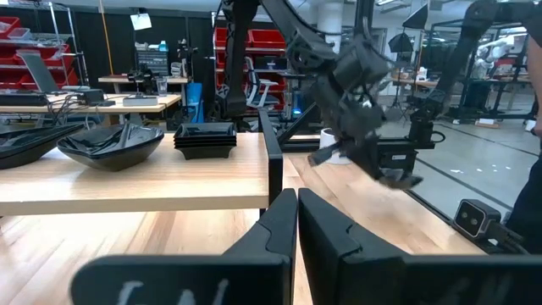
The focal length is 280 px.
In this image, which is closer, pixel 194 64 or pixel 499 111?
pixel 194 64

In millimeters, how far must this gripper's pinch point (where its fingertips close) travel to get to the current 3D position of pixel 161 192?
153

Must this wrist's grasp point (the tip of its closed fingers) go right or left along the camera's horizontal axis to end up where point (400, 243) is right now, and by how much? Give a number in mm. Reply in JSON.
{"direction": "right", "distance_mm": 179}

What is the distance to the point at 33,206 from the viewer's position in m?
0.213

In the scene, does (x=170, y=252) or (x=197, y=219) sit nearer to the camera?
(x=170, y=252)

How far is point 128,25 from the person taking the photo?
12.381 ft

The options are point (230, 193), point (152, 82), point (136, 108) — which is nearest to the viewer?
point (230, 193)

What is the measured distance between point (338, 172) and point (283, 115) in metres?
2.927

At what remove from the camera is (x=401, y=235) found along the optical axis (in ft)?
1.383

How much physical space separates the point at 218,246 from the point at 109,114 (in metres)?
1.902

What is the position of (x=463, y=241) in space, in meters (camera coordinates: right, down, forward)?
(0.286, 0.128, 0.408)

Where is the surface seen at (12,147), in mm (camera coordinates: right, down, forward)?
(-258, -8, 269)

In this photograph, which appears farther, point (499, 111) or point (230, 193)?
point (499, 111)

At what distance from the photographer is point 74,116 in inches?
74.18

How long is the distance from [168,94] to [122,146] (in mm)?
2294

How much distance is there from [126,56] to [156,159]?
4.294m

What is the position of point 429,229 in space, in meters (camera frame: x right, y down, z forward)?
(0.252, 0.118, 0.438)

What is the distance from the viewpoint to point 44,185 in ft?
0.744

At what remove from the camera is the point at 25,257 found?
1.189 feet

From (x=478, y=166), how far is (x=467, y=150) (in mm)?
607

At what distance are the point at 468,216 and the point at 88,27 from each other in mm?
4640

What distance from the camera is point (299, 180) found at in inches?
23.71

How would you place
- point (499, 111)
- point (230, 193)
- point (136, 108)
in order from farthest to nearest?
1. point (499, 111)
2. point (136, 108)
3. point (230, 193)

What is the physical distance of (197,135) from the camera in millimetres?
303

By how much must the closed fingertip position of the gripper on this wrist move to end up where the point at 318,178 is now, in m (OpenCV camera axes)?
(0.090, 0.032, 0.508)

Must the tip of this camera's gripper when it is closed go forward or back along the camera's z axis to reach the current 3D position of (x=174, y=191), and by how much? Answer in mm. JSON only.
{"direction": "forward", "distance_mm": 120}

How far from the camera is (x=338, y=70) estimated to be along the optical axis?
450 mm
